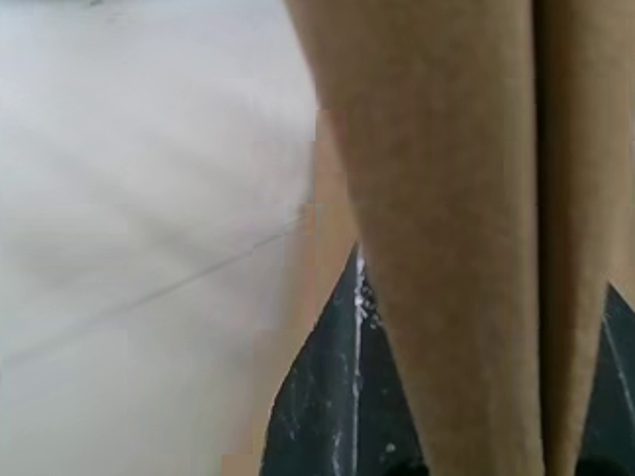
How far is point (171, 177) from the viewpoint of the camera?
299 millimetres

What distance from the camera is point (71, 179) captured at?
29.5 centimetres

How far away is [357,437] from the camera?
0.204 feet

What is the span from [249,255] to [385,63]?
218 millimetres

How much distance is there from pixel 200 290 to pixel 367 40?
206mm

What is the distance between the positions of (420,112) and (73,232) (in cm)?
23.9

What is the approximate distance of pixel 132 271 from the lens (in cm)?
25.1

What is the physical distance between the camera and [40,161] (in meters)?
0.30

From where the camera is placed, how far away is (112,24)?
0.43m

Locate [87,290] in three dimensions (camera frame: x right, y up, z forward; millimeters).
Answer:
(-69, -16, 243)

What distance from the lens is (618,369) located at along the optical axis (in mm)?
67

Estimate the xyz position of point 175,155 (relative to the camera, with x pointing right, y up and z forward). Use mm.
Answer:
(-55, 33, 311)

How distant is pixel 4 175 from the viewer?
29.6 cm

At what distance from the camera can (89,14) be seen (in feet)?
1.44

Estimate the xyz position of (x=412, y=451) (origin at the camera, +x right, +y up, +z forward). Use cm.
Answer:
(0.7, -1.6, 6.1)
